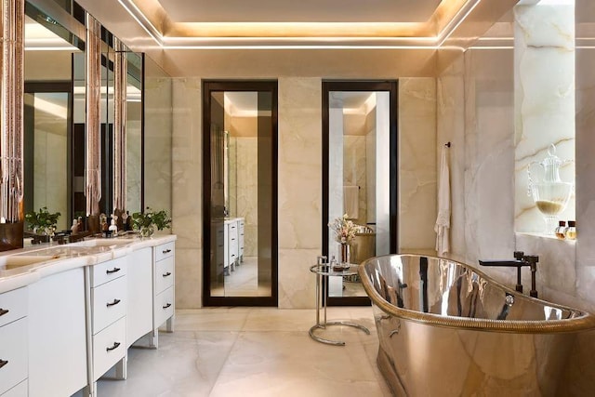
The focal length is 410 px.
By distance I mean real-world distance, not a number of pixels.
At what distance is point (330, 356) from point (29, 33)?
2.85 metres

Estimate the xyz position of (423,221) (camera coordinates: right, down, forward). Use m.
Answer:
(1.34, 0.25, 4.30)

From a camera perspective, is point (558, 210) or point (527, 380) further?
point (558, 210)

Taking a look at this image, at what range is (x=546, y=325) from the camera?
1603mm

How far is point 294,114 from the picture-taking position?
432 centimetres

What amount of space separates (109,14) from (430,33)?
3.03 m

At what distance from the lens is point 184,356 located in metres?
2.97

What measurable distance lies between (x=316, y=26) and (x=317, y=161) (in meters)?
1.39

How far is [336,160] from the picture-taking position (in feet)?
14.5

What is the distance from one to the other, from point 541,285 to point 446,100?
7.13 ft

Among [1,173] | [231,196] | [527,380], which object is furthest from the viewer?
[231,196]

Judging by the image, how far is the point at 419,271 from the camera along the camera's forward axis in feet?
10.7

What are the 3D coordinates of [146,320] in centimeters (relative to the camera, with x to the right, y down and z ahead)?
(-109, 88, 293)

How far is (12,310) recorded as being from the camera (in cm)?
151

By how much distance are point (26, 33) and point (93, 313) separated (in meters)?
1.64

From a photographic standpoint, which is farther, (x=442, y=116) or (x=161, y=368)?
(x=442, y=116)

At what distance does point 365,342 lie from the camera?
3273 mm

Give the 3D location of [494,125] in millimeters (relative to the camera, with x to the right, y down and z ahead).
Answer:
(1464, -547, 3018)

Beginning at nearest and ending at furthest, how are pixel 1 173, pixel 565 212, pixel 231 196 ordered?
pixel 1 173
pixel 565 212
pixel 231 196

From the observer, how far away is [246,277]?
4.45 m

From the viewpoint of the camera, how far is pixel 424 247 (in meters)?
4.31

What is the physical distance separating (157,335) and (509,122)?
3024mm

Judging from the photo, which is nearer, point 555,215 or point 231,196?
point 555,215
